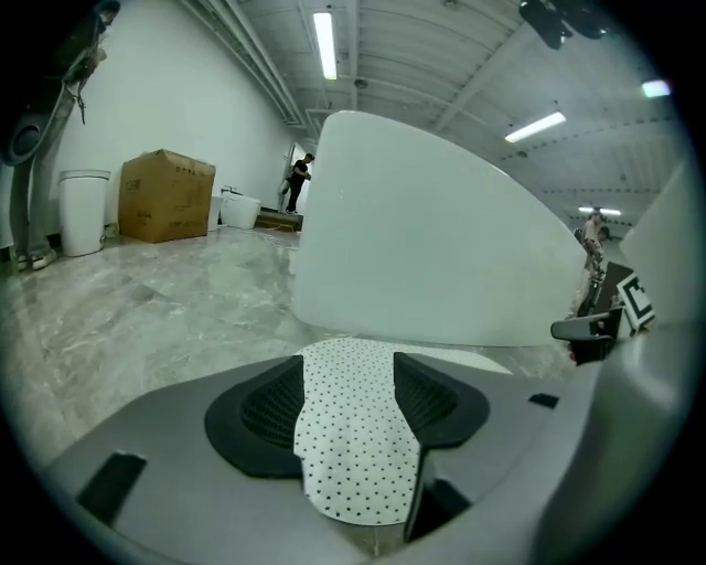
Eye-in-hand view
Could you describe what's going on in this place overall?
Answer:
This is a fisheye view of a large indoor space with white walls, a shiny marble-look floor and bright strip lights on the ceiling. A big, smooth white object with a curved top stands in front of the gripper, and other items stand along the left wall. A few people are around the room, including one in dark clothes in the background.
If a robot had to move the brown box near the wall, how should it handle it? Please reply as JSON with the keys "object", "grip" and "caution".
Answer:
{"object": "brown box", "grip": "support it from underneath or hold two opposite sides", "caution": "avoid squeezing hard enough to crush the sides, and check its weight before lifting"}
Does the camera see pixel (x=242, y=183) from a shorter distance than pixel (x=310, y=327)?
Answer:
No.
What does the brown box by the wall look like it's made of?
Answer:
Cardboard
For the point at (x=429, y=232) and pixel (x=224, y=204), which is farther from the camera? Reply in plain English.
Answer:
Pixel (x=224, y=204) is more distant.
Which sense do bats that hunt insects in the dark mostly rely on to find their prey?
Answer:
They mostly rely on hearing, listening for the echoes of their own calls.
